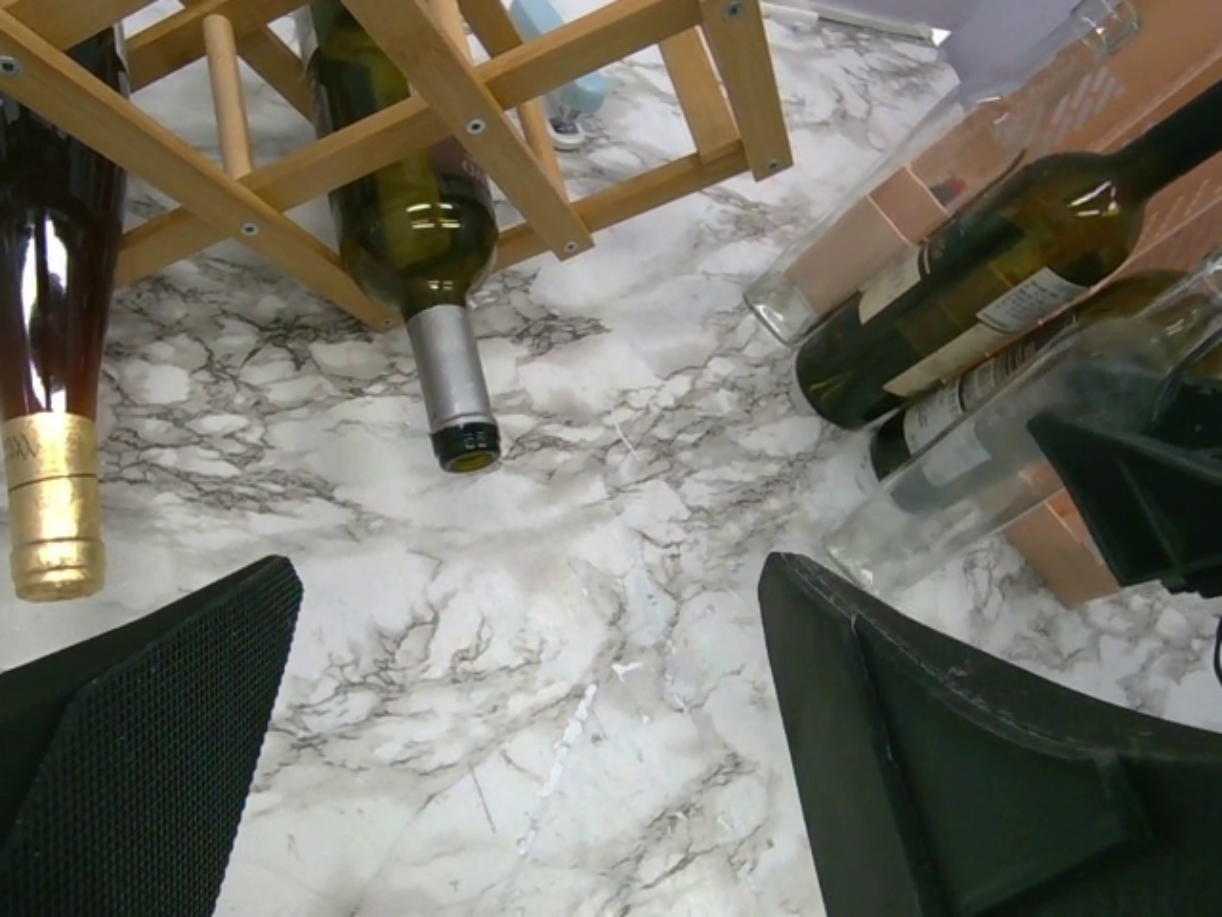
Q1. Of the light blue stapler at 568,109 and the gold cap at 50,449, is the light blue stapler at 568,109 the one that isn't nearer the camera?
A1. Yes

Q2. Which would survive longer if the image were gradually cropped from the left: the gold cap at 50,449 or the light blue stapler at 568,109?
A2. The light blue stapler

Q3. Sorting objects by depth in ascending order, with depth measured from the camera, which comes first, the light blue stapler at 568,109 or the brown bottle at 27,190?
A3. The brown bottle

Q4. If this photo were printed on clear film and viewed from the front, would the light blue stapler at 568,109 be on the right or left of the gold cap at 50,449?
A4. Right

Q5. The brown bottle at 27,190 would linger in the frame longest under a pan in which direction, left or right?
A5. Left

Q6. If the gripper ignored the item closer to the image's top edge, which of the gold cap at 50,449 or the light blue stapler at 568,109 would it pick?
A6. The gold cap

